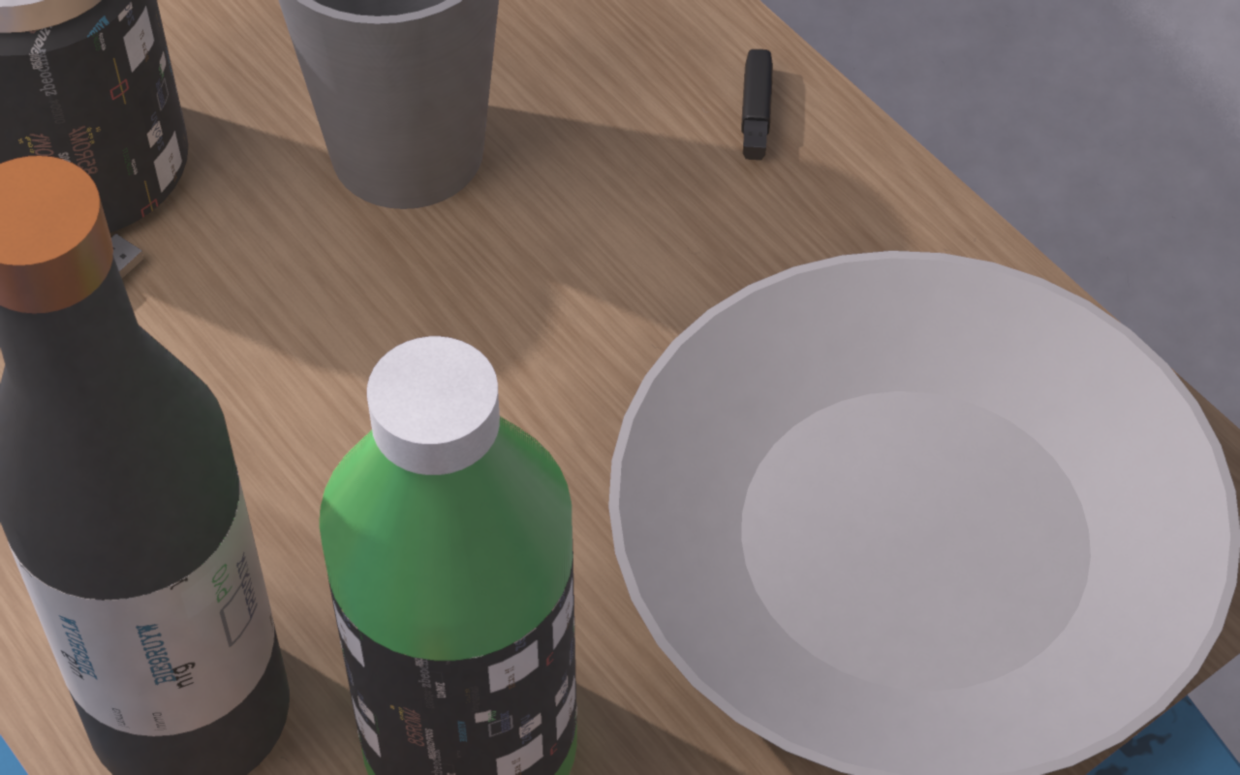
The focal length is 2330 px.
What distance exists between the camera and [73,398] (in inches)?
20.86

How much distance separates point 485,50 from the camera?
0.749 meters

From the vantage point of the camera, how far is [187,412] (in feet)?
1.833

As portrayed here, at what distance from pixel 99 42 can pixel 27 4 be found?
0.029 m

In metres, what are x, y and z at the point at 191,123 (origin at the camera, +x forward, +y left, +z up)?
(0.818, 0.150, 0.093)

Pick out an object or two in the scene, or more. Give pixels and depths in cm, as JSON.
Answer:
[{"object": "plug", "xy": [757, 103], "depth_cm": 81.0}, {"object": "bottle", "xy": [125, 503], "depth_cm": 55.2}]

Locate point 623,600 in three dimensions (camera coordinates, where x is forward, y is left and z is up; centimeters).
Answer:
(70.9, -0.1, -6.5)

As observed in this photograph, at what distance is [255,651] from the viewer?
63.7 cm

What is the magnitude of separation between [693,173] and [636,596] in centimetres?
18.5

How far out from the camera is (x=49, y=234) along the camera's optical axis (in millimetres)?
495

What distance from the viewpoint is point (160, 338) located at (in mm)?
764

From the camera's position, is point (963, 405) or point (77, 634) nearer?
point (77, 634)

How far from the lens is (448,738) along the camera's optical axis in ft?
2.009

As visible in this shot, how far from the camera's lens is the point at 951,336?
0.751 meters

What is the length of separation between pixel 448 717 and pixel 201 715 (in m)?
0.077

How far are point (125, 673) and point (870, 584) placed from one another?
0.229 metres

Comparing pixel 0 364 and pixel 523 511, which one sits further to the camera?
pixel 0 364

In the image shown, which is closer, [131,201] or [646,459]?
[646,459]
